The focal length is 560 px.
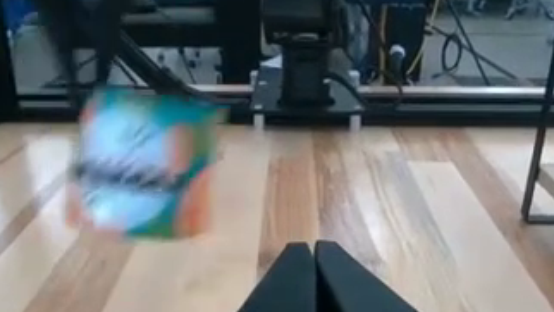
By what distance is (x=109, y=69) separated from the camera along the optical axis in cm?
23.8

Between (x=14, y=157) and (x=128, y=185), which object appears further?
(x=14, y=157)

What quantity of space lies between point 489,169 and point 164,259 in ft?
1.013

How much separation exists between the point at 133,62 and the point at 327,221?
31.4 centimetres

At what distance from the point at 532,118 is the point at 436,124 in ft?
0.345

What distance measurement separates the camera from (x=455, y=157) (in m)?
0.540

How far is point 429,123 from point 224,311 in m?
0.392

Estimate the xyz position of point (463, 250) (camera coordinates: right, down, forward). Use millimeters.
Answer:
(127, 65, 385)

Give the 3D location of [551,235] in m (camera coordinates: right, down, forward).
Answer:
(0.195, 0.057, 0.404)

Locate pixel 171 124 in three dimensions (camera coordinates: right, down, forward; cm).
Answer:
(-4.4, -1.3, 23.1)

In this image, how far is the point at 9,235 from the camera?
0.394 m

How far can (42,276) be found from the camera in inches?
13.61

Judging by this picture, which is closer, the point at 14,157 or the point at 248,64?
the point at 14,157

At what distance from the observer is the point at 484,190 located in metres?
0.474

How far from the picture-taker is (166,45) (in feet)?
3.366

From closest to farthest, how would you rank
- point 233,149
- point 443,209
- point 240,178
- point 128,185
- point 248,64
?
point 128,185
point 443,209
point 240,178
point 233,149
point 248,64

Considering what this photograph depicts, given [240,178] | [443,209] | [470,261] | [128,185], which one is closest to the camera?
[128,185]

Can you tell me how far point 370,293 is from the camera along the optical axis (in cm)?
8.1

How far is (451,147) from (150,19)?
64.0 cm

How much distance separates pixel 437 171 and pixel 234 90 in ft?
0.956

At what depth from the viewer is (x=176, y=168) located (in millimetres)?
230

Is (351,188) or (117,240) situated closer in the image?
(117,240)

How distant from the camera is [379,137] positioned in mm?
597
